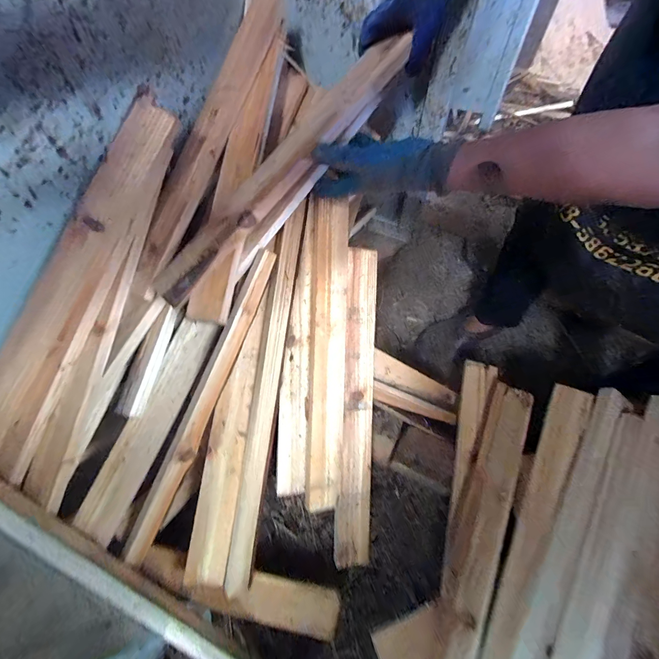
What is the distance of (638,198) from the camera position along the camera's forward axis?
9.31 inches

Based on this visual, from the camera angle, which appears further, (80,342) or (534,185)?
(80,342)

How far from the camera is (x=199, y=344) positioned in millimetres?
453

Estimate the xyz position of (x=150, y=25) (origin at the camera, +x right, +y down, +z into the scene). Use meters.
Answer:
(-0.229, -0.387, 0.397)

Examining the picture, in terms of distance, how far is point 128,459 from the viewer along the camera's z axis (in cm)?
41.4

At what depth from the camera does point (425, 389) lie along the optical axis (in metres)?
0.587

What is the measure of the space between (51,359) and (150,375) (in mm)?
114

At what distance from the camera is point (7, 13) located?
29.1 cm

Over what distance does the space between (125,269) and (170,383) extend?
0.164 m

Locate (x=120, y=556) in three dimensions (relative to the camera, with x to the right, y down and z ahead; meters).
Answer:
(-0.264, 0.285, 0.396)

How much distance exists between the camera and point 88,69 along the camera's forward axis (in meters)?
0.361

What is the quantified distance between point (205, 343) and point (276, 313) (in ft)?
0.363

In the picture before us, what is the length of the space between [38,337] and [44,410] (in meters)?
0.092

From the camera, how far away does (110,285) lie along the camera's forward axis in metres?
0.402

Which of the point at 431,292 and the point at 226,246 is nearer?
the point at 226,246

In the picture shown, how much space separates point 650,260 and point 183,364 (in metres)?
0.577

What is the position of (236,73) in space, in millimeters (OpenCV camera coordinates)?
(-137, -376, 463)

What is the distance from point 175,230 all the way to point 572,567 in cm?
62.2

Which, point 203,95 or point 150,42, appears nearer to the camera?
point 150,42

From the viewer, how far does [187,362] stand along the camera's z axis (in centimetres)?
44.6

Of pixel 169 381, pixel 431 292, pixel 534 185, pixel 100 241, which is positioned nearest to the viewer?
pixel 534 185

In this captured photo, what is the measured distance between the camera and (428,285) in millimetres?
834

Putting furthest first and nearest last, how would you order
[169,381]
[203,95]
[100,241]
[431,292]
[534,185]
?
[431,292] > [203,95] > [169,381] > [100,241] > [534,185]
